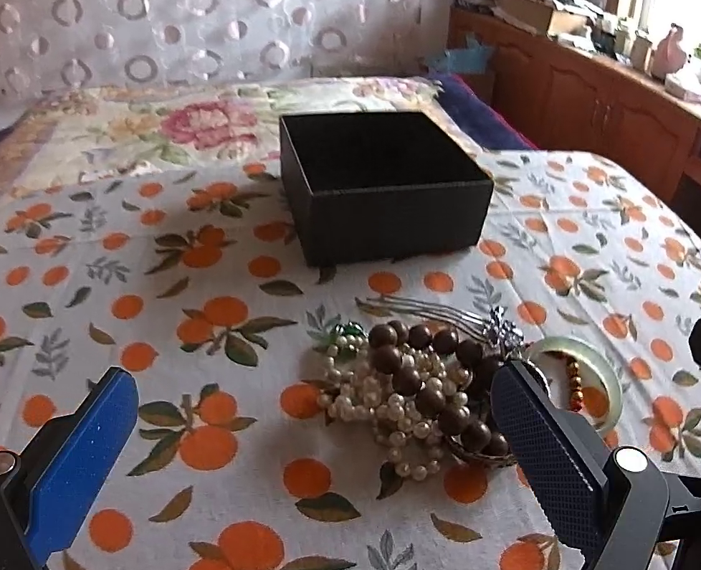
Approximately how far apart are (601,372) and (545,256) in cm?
11.1

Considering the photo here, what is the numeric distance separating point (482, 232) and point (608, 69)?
139.8 cm

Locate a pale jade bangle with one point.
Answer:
(608, 376)

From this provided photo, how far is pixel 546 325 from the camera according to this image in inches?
10.54

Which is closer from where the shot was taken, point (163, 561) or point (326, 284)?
point (163, 561)

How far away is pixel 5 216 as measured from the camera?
0.301 meters

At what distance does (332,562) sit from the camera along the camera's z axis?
0.518ft

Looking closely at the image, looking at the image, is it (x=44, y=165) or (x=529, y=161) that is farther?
(x=44, y=165)

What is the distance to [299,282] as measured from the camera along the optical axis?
279mm

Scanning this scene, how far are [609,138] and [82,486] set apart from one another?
1682 mm

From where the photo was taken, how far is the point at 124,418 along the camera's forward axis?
0.099 m

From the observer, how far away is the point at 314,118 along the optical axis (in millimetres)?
341

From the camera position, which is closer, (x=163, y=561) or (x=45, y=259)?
(x=163, y=561)

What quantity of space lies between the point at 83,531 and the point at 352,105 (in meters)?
1.254

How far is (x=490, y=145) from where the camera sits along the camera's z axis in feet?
3.653

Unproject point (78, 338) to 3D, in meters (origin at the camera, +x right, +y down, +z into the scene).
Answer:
(-0.159, 0.035, 0.224)

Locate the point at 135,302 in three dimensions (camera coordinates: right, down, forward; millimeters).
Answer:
(-133, 13, 251)

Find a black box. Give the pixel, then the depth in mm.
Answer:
(396, 216), 275 mm

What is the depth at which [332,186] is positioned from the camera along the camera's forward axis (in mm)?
362
